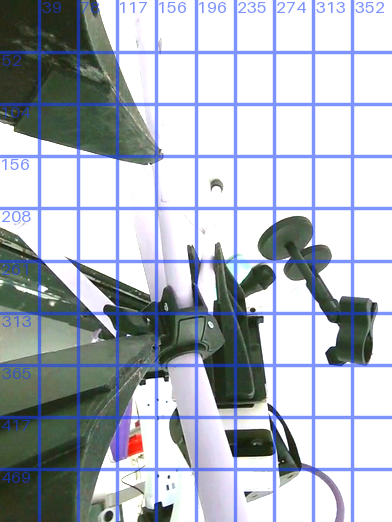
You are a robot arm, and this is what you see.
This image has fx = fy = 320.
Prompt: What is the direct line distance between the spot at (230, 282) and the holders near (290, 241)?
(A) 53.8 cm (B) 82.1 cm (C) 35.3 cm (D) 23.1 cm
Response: (C)

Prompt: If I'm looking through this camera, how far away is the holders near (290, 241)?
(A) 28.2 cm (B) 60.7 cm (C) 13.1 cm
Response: (B)

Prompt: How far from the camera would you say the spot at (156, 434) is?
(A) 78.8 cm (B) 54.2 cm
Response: (B)

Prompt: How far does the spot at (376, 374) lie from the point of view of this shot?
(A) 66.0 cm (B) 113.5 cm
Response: (A)

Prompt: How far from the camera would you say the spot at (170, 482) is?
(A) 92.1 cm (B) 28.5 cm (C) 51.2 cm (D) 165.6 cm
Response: (C)

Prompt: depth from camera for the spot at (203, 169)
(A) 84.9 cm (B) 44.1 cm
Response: (B)

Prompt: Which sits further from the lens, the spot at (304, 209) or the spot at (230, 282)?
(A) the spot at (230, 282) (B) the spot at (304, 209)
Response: (B)

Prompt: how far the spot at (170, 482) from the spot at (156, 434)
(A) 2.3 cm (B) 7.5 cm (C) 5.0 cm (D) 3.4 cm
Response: (B)

